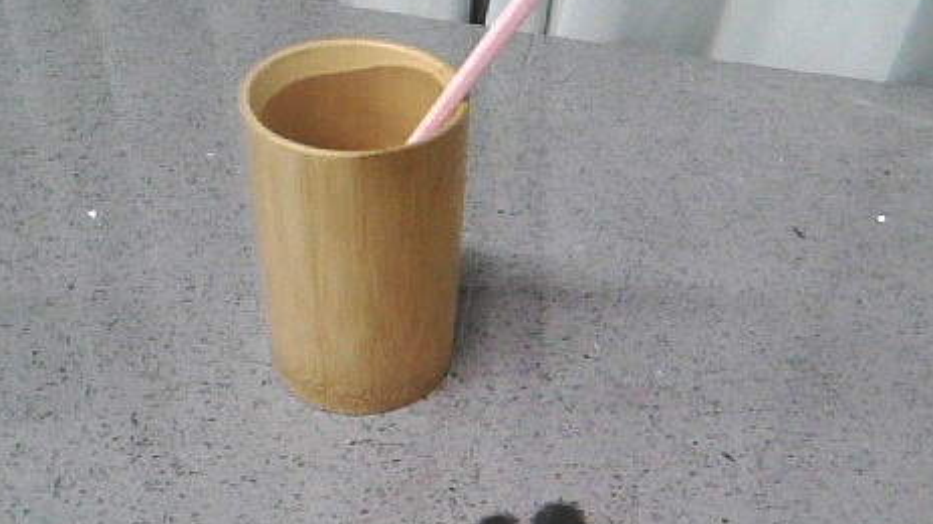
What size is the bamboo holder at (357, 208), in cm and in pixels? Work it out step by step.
Real size: about 14.8 cm
Edge pixels: (353, 39), (353, 412)
Size in pixels = 412 - 39 = 373 px
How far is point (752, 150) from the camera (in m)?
0.60
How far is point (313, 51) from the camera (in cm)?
37.7
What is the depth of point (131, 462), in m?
0.38
